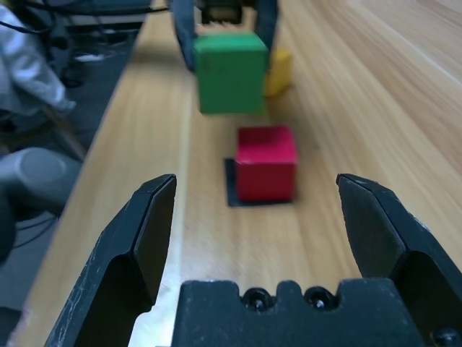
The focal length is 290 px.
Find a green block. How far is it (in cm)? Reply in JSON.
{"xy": [229, 59], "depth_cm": 15.9}
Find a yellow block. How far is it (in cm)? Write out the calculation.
Pixel: (278, 75)
Edge pixels: (276, 94), (283, 48)
Span in the image = sqrt((283 - 276)^2 + (94 - 48)^2) = 47 px
True span: about 4.8 cm
Distance from the camera = focal length * true span / span in the image = 290 * 4.8 / 47 = 29.6 cm
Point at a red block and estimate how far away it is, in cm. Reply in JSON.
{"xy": [267, 159], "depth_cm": 18.8}
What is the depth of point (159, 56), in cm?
38.8
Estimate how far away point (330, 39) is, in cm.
41.5
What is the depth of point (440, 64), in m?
0.350
